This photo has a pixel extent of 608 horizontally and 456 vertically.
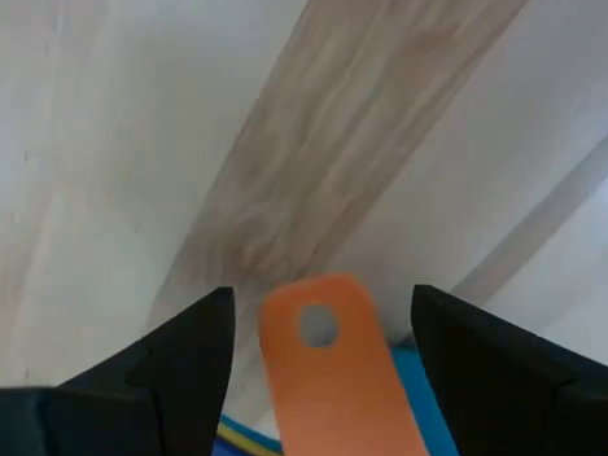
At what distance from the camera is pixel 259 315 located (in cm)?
14.2

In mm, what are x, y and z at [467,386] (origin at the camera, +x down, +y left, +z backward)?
(30, -31, -81)

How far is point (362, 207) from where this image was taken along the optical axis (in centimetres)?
13.1

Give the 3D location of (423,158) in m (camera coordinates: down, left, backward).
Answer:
(-0.020, -0.034, -0.124)

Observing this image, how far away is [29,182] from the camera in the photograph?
0.121 meters

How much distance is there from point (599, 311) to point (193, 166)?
15.1cm

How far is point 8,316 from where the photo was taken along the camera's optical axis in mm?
145

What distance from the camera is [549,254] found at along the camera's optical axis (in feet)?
0.468

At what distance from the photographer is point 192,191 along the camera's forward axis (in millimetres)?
126

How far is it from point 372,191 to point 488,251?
4.6cm

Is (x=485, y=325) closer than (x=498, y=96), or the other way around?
(x=485, y=325)

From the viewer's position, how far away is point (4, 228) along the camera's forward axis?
128mm

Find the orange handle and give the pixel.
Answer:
(324,371)

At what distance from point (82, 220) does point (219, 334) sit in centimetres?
7.1

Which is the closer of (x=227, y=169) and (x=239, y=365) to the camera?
(x=227, y=169)

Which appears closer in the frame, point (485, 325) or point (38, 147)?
point (485, 325)

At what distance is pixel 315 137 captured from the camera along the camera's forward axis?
0.119m

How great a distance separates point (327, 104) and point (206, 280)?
0.070 m
